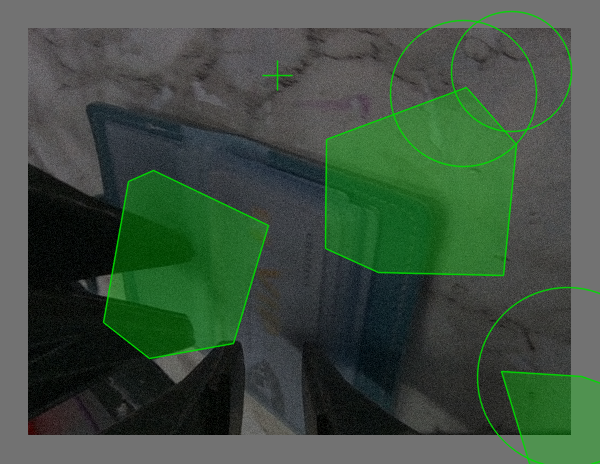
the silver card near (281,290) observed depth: 15cm
